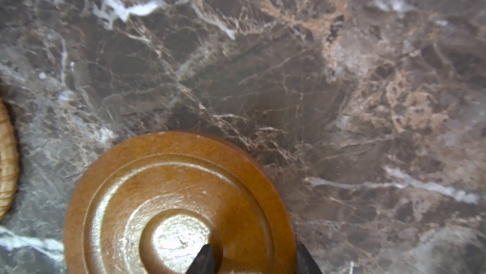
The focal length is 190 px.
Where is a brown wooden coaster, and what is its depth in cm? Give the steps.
Pixel: (175, 191)
Endpoints: (65, 223), (290, 224)
Apparent size = sqrt((290 - 65)^2 + (224 - 223)^2) = 225 px
True size: about 10.2 cm
Depth = focal length * true size / apparent size = 190 * 10.2 / 225 = 8.6 cm
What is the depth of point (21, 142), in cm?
9.7
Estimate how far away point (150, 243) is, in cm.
9.2
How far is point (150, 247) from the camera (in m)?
0.092
